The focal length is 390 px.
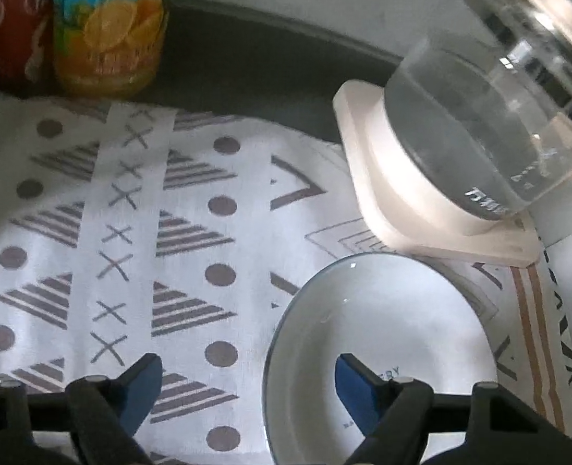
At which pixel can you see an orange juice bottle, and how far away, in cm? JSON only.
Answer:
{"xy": [113, 8], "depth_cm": 18.0}

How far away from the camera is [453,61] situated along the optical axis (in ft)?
0.686

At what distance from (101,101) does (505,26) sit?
260mm

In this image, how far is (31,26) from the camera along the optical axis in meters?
0.193

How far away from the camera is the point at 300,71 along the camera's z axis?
1.042 ft

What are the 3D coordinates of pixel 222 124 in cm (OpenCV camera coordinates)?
(-4.3, -7.7, 26.5)

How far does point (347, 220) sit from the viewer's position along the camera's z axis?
0.887 ft

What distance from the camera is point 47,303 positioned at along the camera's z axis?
173mm

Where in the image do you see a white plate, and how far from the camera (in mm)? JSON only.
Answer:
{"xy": [385, 332], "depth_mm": 242}

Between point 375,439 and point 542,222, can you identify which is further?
point 542,222

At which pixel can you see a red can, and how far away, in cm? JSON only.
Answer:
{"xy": [9, 8], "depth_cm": 16.9}

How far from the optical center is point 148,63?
0.787 feet

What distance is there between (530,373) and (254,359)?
0.266 m

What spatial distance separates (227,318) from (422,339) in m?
0.137

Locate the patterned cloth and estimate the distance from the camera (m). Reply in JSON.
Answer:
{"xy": [87, 243], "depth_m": 0.197}

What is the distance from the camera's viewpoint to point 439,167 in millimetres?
242

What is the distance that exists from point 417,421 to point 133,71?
256 mm

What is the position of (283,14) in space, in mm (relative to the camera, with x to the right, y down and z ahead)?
(2, -188, 298)

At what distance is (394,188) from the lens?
27.2cm

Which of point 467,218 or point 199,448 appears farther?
point 467,218
